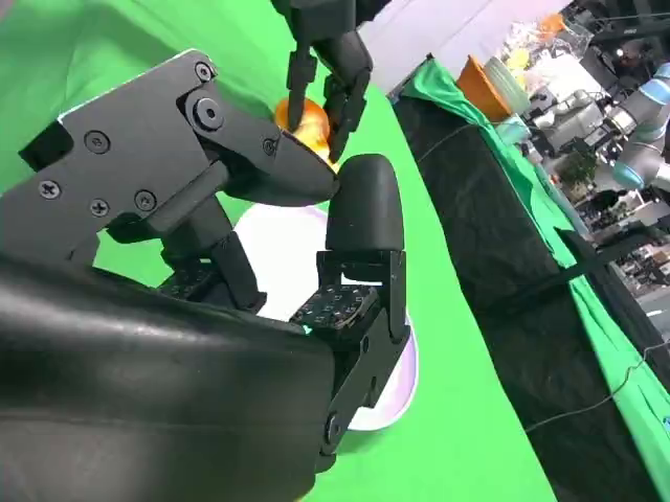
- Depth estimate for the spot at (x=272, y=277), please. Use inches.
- 12.1 inches.
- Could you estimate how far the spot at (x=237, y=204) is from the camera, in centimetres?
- 32.2 centimetres.
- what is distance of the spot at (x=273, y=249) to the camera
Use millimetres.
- 322 millimetres.
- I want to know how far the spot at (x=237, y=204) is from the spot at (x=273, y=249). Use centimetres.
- 4.5 centimetres.
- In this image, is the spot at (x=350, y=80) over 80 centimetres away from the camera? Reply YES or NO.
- NO.
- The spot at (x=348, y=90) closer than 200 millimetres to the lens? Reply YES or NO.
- NO.
